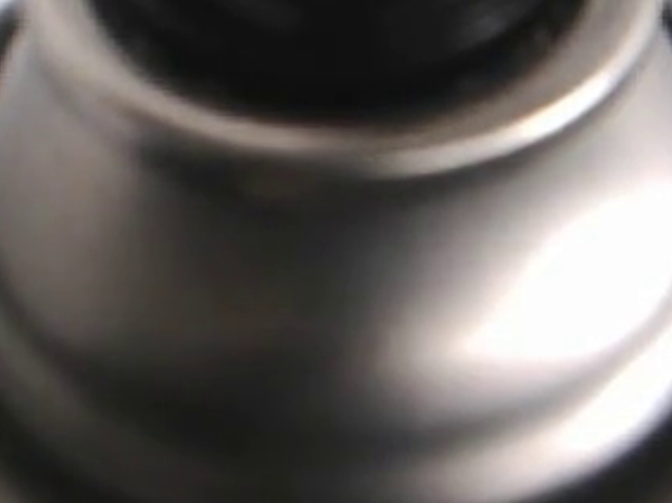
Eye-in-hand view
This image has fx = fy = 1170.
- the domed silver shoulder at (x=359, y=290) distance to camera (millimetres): 70
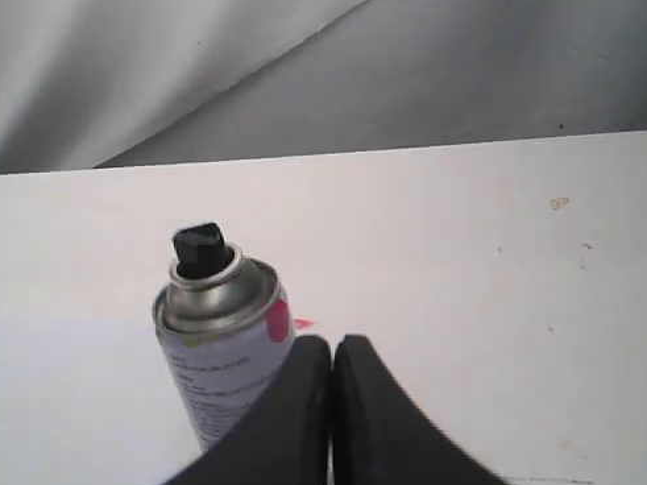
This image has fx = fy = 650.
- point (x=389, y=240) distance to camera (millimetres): 546
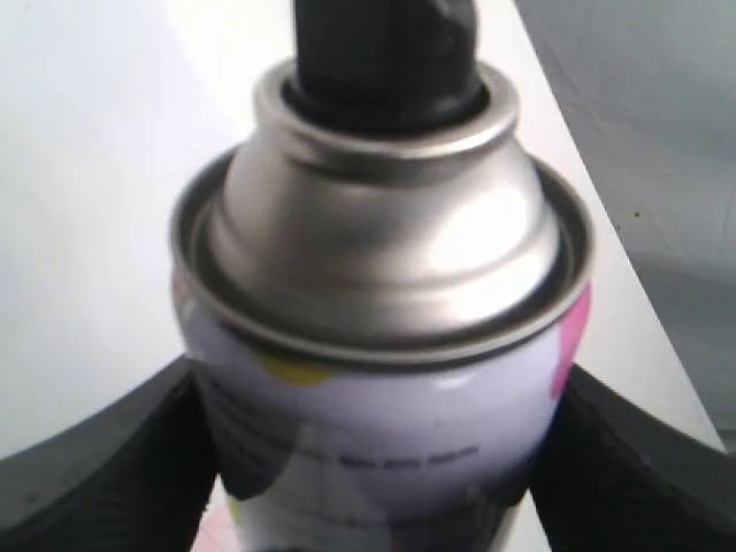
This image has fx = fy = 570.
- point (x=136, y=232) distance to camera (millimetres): 236
